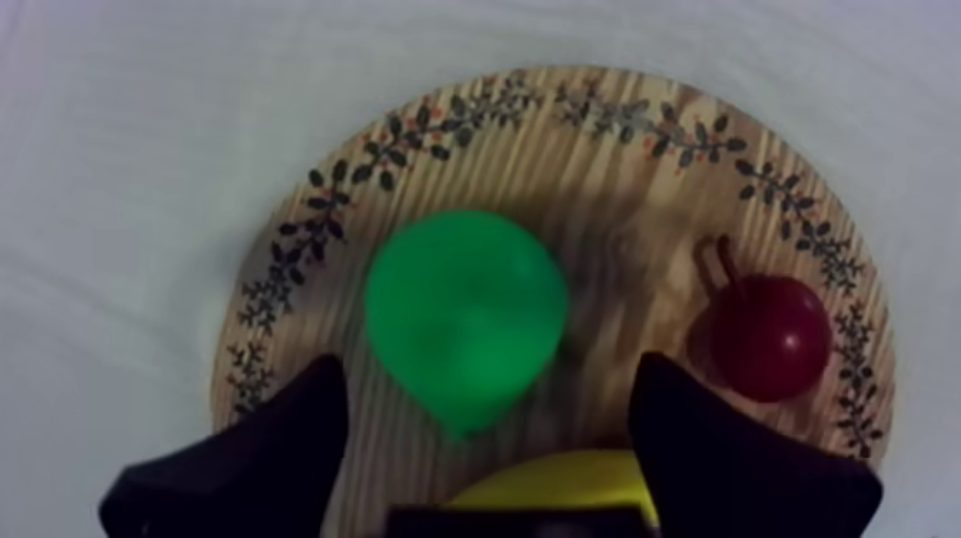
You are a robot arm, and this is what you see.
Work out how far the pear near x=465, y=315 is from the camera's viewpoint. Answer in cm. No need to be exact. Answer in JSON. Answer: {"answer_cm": 17}
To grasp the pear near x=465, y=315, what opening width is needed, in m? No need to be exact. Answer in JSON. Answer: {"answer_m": 0.07}
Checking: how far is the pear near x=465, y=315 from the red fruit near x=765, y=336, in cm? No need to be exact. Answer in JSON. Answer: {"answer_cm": 11}
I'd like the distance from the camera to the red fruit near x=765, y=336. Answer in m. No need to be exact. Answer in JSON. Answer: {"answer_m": 0.18}
